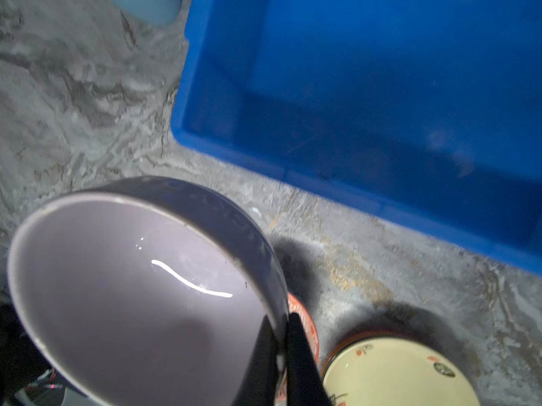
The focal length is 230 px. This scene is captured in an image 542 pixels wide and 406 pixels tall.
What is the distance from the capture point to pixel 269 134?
27.0cm

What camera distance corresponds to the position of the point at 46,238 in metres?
0.09

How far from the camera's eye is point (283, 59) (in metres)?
0.26

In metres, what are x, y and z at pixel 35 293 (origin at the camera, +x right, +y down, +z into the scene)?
(-0.097, 0.035, 0.100)

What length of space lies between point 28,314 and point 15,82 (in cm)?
44.5

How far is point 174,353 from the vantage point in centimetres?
13.1

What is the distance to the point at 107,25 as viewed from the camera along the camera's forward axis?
31.5 cm

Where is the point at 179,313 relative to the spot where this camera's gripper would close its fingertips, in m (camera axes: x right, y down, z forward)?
(-0.057, 0.013, 0.043)

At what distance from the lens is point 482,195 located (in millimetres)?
221

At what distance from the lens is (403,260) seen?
0.25 meters

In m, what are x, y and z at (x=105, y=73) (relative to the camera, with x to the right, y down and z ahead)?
(-0.228, -0.169, 0.322)

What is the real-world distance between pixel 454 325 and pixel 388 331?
0.07 meters

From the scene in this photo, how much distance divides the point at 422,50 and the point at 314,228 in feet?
0.69

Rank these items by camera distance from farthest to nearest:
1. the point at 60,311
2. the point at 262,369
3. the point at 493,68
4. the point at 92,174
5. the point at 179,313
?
the point at 92,174 → the point at 493,68 → the point at 179,313 → the point at 60,311 → the point at 262,369

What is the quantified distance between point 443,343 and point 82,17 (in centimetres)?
60.5

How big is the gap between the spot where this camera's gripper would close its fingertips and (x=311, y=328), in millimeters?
162

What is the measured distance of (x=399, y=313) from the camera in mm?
256

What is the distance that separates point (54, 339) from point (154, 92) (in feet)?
0.93

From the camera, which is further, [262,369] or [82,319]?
[82,319]

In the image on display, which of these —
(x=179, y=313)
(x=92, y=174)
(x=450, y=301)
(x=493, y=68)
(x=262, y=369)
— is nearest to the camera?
(x=262, y=369)

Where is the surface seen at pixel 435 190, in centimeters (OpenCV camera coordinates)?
(17.4, -1.3, 23.1)

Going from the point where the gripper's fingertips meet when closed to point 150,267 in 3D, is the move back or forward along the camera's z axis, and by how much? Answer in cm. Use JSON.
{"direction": "forward", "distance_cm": 3.7}

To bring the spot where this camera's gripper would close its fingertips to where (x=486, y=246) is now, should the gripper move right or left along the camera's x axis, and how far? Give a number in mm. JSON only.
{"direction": "right", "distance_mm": 142}

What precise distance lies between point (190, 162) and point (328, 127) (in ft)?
0.59

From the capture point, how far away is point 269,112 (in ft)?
0.88

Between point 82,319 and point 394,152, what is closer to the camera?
point 82,319

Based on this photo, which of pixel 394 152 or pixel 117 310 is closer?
pixel 117 310
